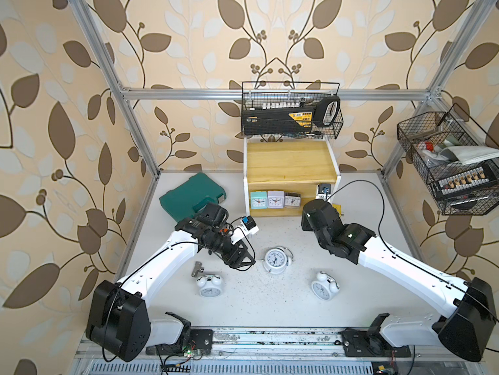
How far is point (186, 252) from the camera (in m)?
0.537
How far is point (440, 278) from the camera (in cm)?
44.7
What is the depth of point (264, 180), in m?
0.745
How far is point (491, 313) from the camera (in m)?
0.436
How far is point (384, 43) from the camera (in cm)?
81.5
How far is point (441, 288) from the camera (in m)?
0.434
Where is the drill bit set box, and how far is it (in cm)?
(482, 177), 65.9 cm
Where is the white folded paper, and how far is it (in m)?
(464, 155), 0.648 m
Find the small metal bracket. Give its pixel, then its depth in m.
(197, 272), 0.895 m
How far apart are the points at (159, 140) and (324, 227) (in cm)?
89.0
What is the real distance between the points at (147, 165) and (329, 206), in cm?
96.7
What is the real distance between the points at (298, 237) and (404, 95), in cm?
68.8
